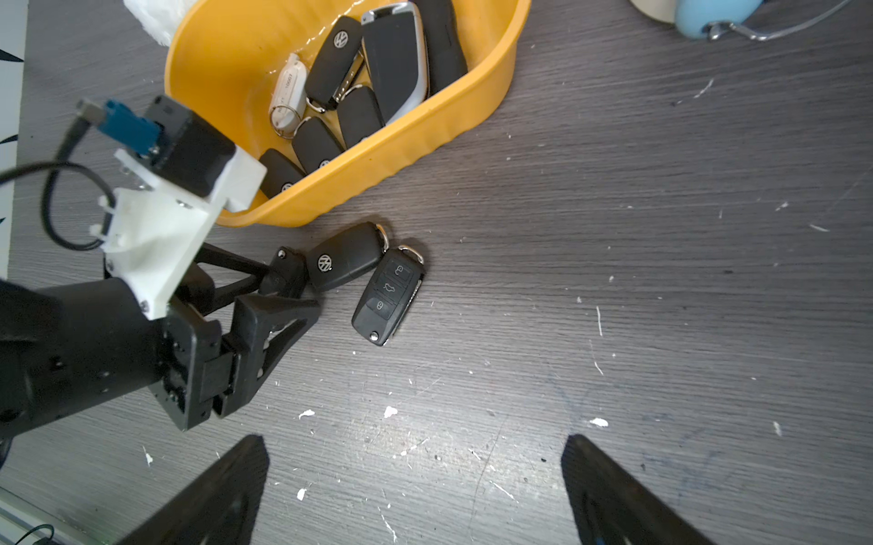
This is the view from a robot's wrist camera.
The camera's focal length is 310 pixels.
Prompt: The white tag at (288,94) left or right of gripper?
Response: left

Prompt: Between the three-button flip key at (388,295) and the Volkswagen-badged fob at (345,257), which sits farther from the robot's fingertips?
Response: the Volkswagen-badged fob

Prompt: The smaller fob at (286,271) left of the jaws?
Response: yep

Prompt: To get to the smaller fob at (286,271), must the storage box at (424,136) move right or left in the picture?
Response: left

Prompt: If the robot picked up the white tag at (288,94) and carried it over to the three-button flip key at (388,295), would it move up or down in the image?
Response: down

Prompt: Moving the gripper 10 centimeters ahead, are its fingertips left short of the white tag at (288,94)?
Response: yep

